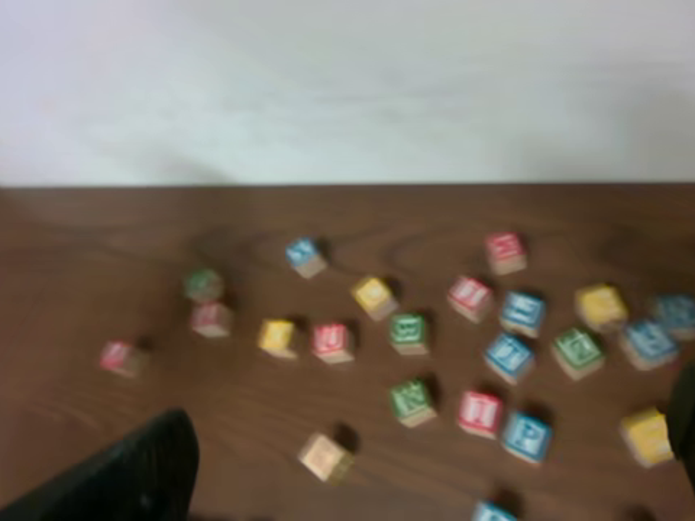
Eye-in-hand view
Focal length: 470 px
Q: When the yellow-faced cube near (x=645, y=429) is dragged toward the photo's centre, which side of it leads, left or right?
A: left
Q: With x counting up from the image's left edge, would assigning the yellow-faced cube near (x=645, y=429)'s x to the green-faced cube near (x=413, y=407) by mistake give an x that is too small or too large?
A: too large
